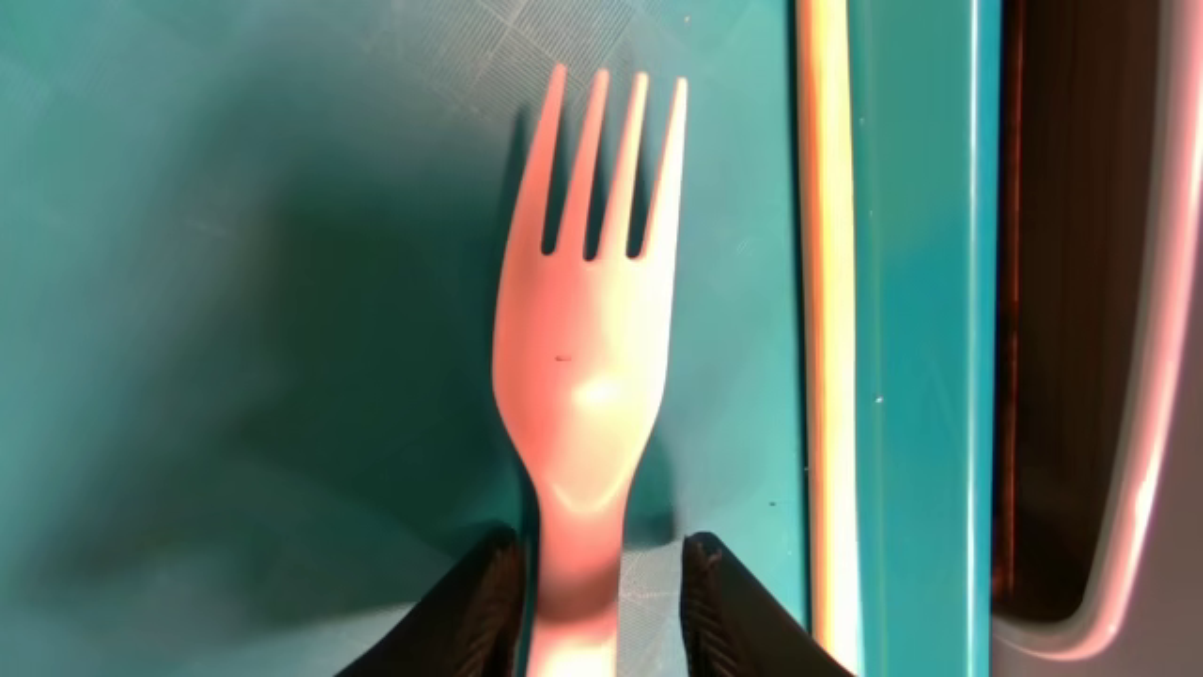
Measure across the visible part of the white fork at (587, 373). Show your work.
Actual size ≈ 2.4 cm
Edges: (493, 366), (664, 380)
Apparent size = √((664 - 493)² + (380 - 366)²) = 172 px
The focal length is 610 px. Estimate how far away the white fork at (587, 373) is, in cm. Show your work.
Depth = focal length · actual size / apparent size = 610 · 2.4 / 172 = 8.5 cm
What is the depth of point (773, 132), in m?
0.091
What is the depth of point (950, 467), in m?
0.100
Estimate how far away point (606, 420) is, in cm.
8.5
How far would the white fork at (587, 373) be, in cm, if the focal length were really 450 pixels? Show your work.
Depth = focal length · actual size / apparent size = 450 · 2.4 / 172 = 6.3 cm
